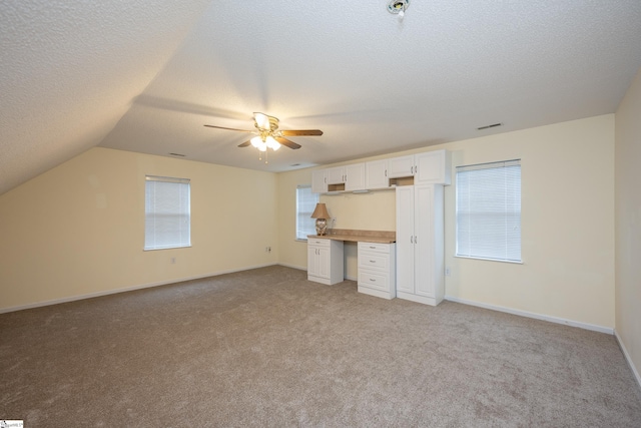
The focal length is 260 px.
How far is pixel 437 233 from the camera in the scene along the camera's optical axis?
3.91 meters

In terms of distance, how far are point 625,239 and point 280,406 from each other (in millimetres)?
3484

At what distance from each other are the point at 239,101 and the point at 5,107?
156 centimetres

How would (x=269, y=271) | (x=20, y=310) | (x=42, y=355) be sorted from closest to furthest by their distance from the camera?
(x=42, y=355) < (x=20, y=310) < (x=269, y=271)

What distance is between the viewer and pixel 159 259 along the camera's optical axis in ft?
16.4

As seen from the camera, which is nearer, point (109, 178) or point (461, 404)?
point (461, 404)

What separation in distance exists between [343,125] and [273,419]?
9.87 ft

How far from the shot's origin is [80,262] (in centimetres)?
417

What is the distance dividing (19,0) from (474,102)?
3.15 meters

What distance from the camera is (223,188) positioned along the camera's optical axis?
592 centimetres

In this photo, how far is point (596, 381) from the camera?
6.91 feet

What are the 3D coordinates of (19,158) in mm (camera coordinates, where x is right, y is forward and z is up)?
(-2735, 2326, 501)

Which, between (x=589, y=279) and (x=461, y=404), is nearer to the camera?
(x=461, y=404)

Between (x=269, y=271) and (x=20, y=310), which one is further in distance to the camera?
(x=269, y=271)

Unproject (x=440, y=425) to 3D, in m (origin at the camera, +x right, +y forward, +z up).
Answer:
(0.78, 1.68, -1.38)

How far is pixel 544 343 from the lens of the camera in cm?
271

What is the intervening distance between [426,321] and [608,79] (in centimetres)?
296

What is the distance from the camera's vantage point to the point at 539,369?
2268 millimetres

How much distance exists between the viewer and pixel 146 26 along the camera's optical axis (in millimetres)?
1339

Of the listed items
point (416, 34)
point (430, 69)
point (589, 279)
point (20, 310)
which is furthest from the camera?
point (20, 310)

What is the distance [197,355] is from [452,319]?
304cm

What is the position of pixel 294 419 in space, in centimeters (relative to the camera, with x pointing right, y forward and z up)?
(-17, 173, -139)

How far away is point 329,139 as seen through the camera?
388cm
